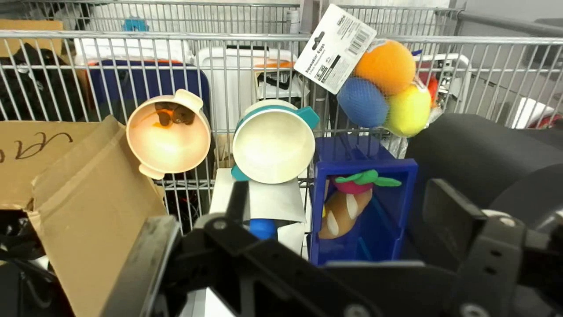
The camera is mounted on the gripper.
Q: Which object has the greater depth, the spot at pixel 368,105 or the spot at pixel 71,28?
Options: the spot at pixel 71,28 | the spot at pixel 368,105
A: the spot at pixel 71,28
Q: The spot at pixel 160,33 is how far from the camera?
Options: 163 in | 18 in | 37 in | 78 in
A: 18 in
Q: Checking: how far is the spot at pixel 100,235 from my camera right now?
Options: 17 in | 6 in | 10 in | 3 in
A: 17 in
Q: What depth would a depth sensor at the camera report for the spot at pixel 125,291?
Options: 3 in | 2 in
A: 3 in
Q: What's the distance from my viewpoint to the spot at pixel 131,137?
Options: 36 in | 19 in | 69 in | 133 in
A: 19 in
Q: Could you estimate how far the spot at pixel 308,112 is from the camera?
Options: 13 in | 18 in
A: 18 in
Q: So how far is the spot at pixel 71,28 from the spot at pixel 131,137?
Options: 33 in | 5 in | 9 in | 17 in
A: 33 in
